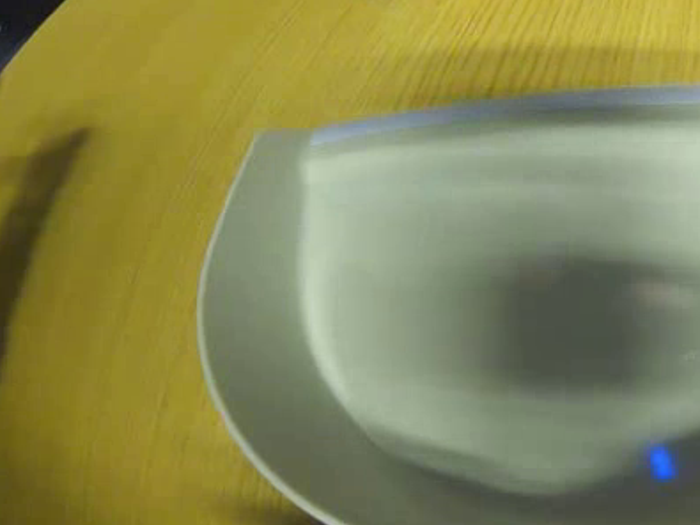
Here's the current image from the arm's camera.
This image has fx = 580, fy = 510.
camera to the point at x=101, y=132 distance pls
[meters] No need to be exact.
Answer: 0.30 meters.
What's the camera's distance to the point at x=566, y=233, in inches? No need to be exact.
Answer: 6 inches.
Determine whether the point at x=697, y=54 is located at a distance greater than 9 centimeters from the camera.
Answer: Yes.
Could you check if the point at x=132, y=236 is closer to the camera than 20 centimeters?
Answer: No.
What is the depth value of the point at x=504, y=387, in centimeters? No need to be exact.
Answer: 14 centimeters.
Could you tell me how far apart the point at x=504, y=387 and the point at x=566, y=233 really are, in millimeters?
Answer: 53 millimeters.
